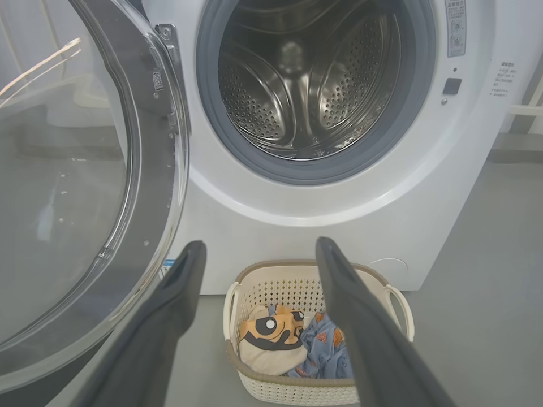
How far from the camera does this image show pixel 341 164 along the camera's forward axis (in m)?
0.467

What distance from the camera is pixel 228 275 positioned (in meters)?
0.589

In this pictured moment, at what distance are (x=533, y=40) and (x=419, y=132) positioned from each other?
0.172m

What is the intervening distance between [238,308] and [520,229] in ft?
2.997

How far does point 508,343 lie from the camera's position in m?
0.561

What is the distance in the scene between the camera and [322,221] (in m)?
0.519

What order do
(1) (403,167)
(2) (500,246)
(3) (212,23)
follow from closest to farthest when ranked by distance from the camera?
(3) (212,23) < (1) (403,167) < (2) (500,246)

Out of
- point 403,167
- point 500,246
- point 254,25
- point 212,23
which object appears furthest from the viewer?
point 500,246

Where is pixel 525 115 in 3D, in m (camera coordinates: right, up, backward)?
(1.201, 0.415, -1.302)

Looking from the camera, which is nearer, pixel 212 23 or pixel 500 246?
pixel 212 23

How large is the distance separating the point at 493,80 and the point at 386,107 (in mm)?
139

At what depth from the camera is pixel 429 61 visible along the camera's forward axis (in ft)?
1.208

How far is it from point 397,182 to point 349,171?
0.086m

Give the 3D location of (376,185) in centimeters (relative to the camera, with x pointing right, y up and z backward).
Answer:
(17.8, 3.2, -48.7)

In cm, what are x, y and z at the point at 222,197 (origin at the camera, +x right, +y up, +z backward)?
(-8.6, 1.0, -47.8)

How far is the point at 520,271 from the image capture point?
2.378ft

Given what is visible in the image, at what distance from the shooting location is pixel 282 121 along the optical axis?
75.0cm

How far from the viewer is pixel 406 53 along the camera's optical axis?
0.378 meters

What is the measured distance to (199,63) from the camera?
0.357 meters

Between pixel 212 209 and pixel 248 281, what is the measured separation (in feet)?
0.524

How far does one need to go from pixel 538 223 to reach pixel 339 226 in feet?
2.731

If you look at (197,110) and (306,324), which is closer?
(197,110)

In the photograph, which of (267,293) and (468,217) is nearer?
(267,293)
